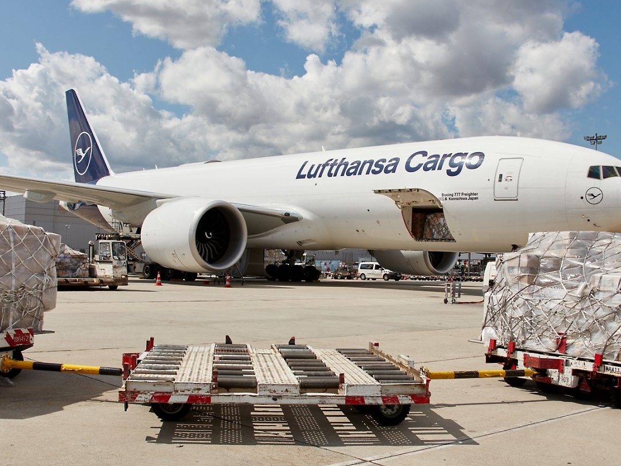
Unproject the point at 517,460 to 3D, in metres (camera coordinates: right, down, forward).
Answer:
(1.34, 1.47, 4.13)

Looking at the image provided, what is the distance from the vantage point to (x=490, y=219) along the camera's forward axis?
16265 millimetres

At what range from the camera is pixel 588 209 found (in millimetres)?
14744

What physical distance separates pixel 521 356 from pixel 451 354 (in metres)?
1.96

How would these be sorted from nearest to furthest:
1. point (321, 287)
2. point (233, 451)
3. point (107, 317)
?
point (233, 451), point (107, 317), point (321, 287)

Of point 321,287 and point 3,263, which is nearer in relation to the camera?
point 3,263

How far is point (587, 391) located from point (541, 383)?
1.63 feet

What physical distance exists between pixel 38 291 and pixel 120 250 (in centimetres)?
2035

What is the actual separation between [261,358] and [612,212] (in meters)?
11.4

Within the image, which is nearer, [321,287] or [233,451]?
[233,451]

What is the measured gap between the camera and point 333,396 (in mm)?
4532

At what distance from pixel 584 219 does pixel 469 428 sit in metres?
11.3

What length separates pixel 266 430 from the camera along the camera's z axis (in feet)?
15.3

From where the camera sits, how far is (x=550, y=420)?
207 inches

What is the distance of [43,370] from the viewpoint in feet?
18.8

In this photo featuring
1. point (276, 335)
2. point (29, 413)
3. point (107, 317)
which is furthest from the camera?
point (107, 317)

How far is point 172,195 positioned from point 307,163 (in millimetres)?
4903

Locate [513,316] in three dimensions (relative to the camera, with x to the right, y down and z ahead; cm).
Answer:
(205, 84, 648)

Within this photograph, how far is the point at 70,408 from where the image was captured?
5195mm

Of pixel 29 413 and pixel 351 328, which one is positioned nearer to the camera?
pixel 29 413

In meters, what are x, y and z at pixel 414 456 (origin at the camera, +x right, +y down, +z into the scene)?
(0.68, 1.45, 4.17)

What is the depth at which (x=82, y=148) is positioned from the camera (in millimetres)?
29962

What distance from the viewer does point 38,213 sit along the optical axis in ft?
200
